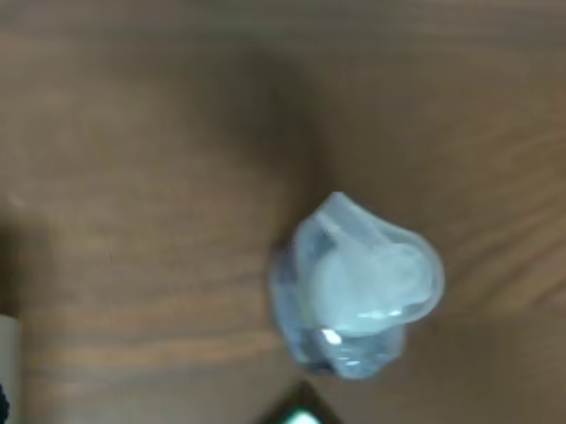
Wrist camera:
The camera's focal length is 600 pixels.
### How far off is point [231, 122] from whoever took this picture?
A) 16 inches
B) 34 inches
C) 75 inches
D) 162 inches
A)

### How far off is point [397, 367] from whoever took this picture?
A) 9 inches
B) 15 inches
B)

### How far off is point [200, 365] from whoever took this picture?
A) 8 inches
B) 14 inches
B)

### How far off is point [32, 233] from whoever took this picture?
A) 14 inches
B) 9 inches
A)

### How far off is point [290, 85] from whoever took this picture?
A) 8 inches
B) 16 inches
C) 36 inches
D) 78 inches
B)

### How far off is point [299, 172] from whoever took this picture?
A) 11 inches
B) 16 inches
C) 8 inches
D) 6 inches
B)

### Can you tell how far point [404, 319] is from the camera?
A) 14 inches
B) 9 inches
B)

